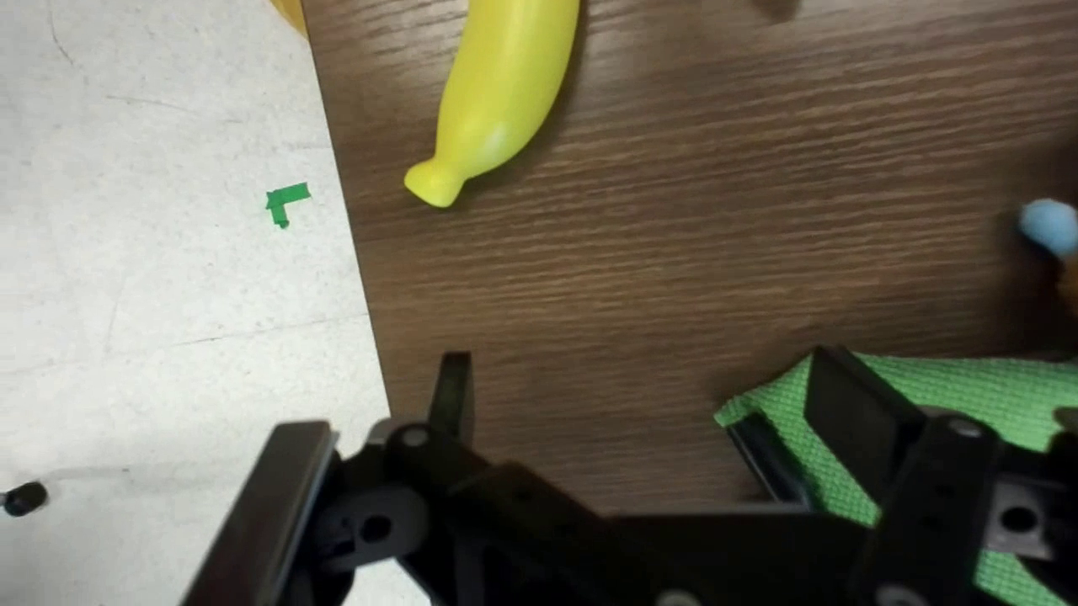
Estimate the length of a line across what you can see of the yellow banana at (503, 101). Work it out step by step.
True size ≈ 3.2 cm
Edges: (446, 81), (546, 117)
Apparent size = √((546 - 446)² + (117 - 81)²) = 106 px
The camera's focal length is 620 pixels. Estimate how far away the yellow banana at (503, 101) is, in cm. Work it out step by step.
Distance = focal length × true size / apparent size = 620 × 3.2 / 106 = 18.7 cm
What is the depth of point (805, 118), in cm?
18.1
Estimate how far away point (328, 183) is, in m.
0.94
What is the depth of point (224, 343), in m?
1.04
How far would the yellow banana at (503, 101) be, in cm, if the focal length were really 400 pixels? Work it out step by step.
Distance = focal length × true size / apparent size = 400 × 3.2 / 106 = 12.1 cm
